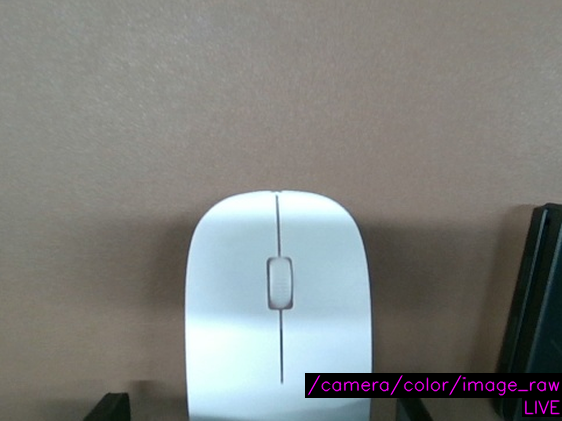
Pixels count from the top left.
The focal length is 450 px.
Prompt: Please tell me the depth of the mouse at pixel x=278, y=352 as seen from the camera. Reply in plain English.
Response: Close to 138 millimetres.

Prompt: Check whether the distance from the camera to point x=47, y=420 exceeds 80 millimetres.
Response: yes

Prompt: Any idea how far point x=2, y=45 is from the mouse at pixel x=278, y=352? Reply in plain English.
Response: That's roughly 127 millimetres.

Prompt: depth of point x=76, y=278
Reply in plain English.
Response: It's 151 millimetres away.

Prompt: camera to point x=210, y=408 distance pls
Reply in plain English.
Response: Maybe 141 millimetres.

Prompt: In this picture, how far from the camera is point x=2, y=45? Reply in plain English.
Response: About 142 millimetres from the camera.

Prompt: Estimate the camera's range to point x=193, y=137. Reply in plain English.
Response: The depth is 149 millimetres.

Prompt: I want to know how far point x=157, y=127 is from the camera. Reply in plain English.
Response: Estimated at 148 millimetres.

